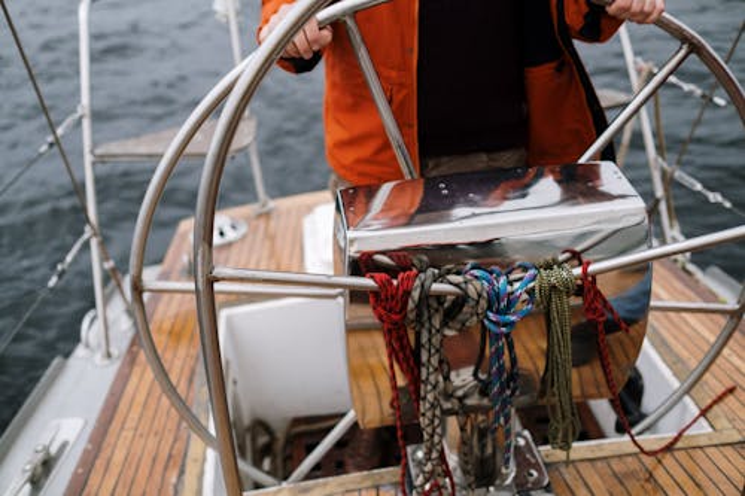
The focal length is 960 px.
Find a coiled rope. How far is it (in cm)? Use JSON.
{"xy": [435, 364], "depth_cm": 125.9}
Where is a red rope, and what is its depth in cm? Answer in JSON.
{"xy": [397, 347], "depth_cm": 127.2}
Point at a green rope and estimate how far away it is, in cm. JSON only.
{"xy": [558, 353], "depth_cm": 129.3}
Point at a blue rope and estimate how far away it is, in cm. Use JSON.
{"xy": [502, 338], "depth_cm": 125.3}
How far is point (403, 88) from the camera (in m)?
1.487
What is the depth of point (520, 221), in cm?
126.2
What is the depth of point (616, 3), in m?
1.285
